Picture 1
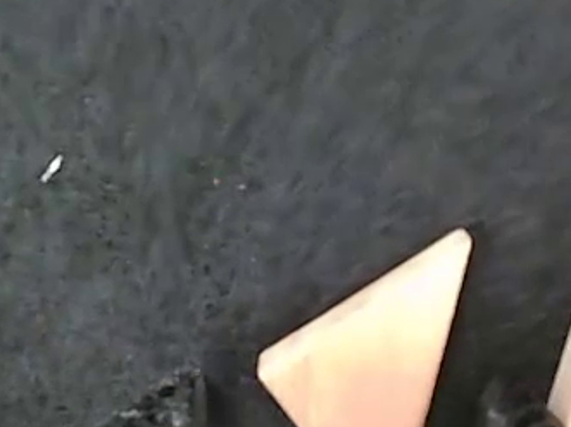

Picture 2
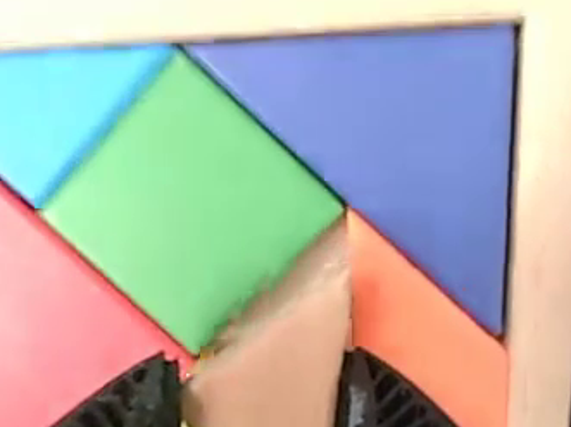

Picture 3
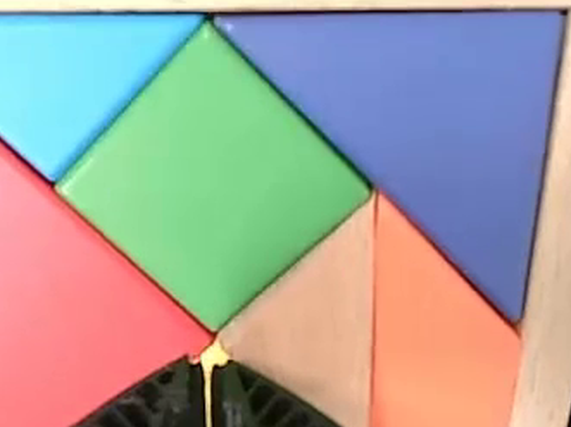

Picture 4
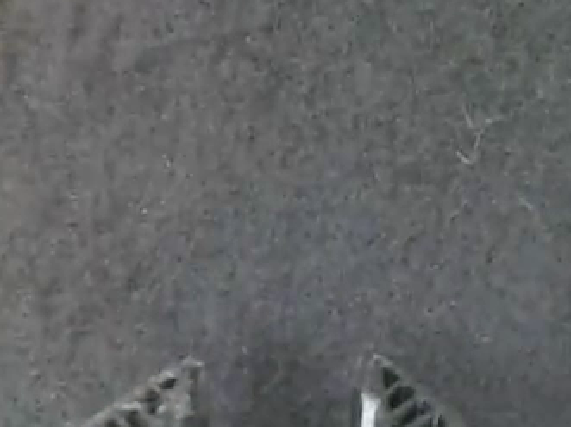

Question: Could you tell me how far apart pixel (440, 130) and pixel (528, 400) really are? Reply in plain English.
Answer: Somewhere around 2.1 in.

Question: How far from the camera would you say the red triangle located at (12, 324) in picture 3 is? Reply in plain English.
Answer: Somewhere near 5.3 in.

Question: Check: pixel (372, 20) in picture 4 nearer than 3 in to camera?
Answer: no

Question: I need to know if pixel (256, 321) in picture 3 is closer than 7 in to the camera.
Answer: yes

